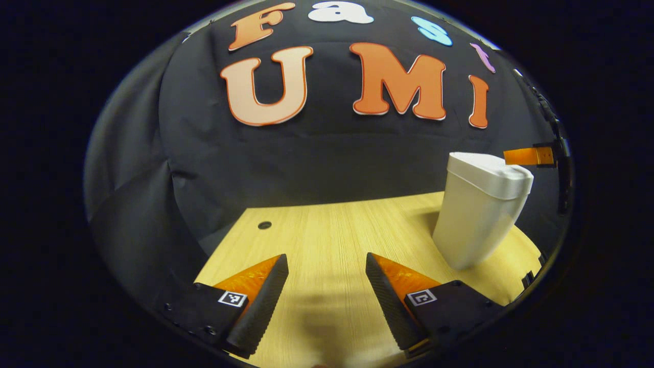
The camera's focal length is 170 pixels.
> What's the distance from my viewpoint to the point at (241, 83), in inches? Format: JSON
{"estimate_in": 13.5}
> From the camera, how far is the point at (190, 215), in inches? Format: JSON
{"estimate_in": 16.5}
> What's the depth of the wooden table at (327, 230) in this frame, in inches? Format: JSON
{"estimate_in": 19.9}
